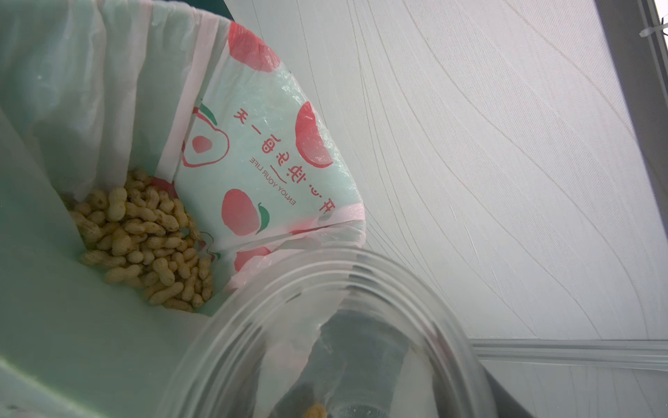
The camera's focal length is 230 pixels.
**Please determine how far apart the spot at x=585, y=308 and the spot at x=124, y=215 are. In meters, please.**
0.748

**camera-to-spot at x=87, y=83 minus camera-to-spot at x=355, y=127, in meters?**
-0.408

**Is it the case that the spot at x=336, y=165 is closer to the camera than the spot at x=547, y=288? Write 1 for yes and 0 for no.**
1

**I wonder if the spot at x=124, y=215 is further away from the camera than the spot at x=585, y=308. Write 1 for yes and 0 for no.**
0

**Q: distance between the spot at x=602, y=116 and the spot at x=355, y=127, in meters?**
0.405

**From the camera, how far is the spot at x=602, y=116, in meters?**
0.339

